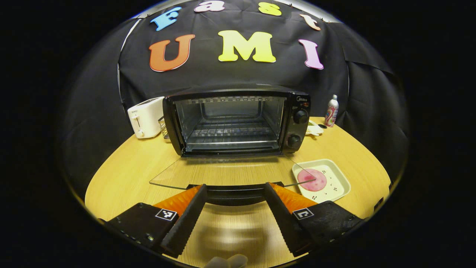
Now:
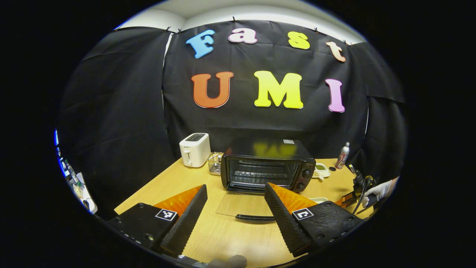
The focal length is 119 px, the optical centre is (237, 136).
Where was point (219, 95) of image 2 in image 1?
[178, 56]
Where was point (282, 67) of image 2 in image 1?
[250, 28]
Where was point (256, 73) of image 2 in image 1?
[220, 33]
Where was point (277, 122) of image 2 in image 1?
[247, 76]
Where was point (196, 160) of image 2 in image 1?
[149, 128]
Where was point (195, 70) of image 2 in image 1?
[154, 40]
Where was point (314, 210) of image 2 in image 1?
on the gripper
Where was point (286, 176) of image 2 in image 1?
[269, 131]
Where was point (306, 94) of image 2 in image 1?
[279, 50]
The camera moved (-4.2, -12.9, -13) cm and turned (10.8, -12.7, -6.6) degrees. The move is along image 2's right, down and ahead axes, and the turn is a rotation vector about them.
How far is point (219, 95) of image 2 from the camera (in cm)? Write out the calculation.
In image 1: (178, 56)
Lens distortion: too large to triangulate
Depth by eye ≈ 72.7 cm
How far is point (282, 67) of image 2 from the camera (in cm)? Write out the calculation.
In image 1: (250, 28)
Lens distortion: too large to triangulate
Depth by eye ≈ 62.1 cm
